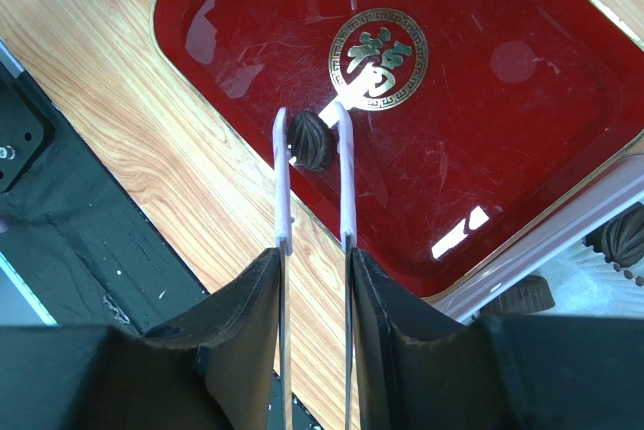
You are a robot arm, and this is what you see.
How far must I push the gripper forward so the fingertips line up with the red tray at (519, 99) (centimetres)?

approximately 9.2 cm

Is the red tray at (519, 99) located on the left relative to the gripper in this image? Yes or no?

no

